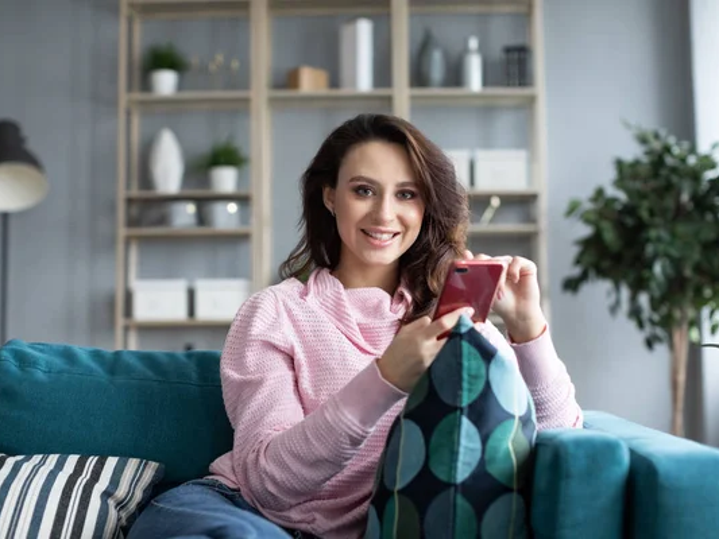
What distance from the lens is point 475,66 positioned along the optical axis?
14.2 ft

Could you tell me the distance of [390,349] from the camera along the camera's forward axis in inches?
54.9

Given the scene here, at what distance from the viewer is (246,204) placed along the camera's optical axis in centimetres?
457

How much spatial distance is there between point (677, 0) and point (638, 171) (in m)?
1.16

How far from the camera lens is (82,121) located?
463 cm

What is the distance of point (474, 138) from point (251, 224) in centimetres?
113

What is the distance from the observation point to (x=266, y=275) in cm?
433

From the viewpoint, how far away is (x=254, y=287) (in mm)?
4323

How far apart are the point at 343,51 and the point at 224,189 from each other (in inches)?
33.3

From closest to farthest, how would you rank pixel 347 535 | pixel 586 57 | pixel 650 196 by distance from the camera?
pixel 347 535
pixel 650 196
pixel 586 57

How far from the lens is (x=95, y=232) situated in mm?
4582

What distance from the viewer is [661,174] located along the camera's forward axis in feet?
12.3

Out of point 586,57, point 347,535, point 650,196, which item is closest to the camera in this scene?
point 347,535

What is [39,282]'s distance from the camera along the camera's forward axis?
4565mm

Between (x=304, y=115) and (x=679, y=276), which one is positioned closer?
(x=679, y=276)

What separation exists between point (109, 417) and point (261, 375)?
0.35 meters

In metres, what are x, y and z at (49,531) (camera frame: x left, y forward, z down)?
(0.50, 1.53, 0.42)

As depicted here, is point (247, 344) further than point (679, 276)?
No

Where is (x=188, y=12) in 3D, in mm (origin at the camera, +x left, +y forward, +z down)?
(819, 4556, -1228)

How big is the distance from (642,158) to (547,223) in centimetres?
52

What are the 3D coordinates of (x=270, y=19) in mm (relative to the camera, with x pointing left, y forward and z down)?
(428, 4577, -1202)

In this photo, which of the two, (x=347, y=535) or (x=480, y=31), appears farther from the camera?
(x=480, y=31)

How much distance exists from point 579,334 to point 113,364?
295 cm
